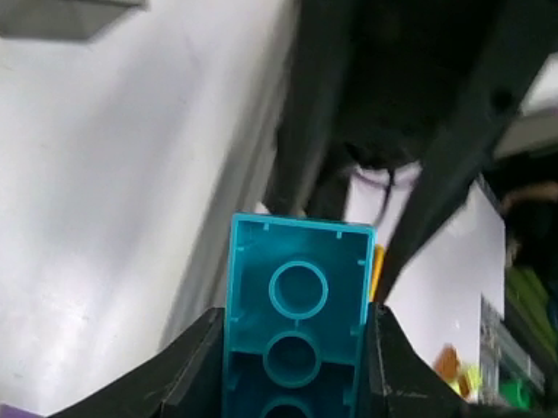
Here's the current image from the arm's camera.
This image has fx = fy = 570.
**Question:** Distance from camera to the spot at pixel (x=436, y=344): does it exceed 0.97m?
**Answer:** No

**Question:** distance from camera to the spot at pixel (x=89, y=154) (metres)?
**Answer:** Approximately 0.407m

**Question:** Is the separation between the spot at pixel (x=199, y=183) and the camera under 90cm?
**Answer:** Yes

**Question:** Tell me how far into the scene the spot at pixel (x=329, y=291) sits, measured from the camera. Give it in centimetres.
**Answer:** Approximately 13.0cm

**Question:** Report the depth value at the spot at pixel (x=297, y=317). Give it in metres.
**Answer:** Approximately 0.125m

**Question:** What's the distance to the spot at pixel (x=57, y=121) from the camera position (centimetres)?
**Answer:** Approximately 39.4cm

